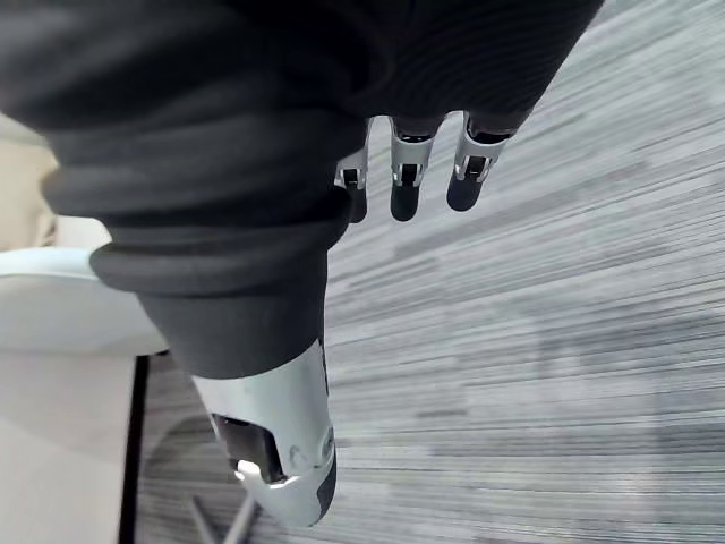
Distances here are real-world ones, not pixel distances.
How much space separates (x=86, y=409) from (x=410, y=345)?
1.016 metres

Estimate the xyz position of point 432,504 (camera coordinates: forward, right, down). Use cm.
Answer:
(58.4, 13.5, 37.7)

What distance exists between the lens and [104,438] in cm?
104.2

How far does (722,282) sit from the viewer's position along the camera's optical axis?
42.8 cm

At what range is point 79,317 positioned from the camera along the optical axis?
60.5 cm

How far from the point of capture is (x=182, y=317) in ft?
0.202

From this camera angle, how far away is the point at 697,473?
40.4 cm

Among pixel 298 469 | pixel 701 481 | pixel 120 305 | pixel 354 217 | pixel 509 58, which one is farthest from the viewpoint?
pixel 120 305

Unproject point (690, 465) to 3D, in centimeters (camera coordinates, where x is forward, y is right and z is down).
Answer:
(40.9, 41.5, 22.2)

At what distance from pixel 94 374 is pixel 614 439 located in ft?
4.309

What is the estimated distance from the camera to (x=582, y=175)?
0.553 meters

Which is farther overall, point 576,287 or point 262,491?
point 576,287

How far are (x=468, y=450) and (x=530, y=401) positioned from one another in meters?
0.131

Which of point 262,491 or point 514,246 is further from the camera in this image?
point 514,246

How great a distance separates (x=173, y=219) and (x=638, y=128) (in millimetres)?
701

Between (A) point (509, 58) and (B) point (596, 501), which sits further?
(B) point (596, 501)

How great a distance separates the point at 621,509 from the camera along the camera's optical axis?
1.443 feet

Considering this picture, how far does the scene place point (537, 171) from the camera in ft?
1.951

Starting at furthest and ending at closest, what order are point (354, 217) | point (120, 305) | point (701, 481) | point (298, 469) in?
point (120, 305) → point (701, 481) → point (354, 217) → point (298, 469)

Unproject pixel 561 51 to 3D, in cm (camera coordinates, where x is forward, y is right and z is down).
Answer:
(6.1, 3.8, -4.2)

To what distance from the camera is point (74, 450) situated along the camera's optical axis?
0.975 metres

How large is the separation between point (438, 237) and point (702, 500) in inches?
20.43

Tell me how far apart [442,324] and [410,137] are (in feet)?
1.769
